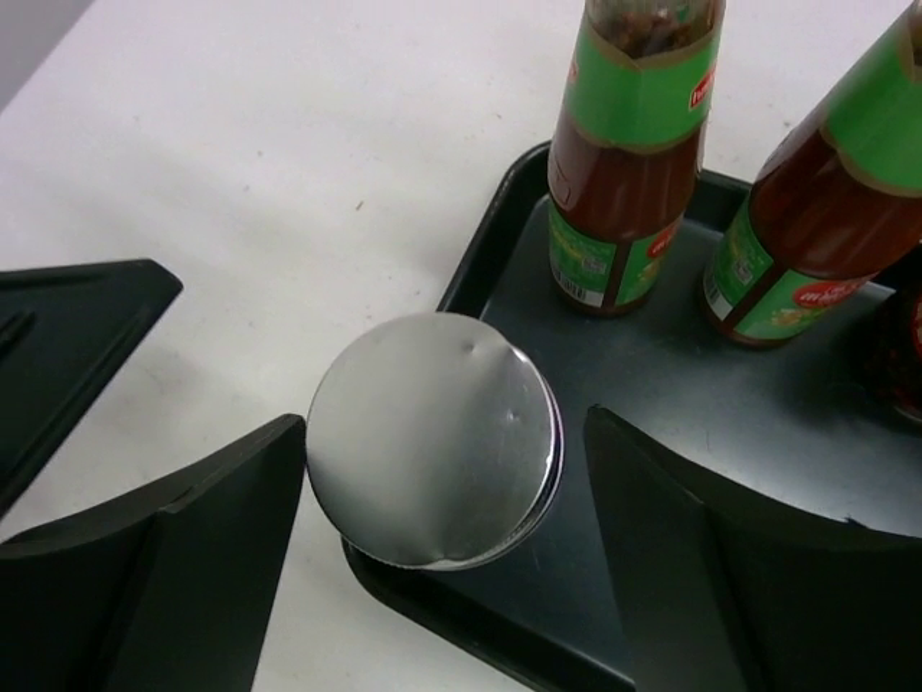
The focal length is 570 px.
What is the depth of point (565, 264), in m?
0.244
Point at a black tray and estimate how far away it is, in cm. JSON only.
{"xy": [782, 418], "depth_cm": 25.4}
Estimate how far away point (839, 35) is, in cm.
30.5
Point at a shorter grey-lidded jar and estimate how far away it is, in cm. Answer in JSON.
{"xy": [437, 431], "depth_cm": 12.2}
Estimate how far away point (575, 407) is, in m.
0.271
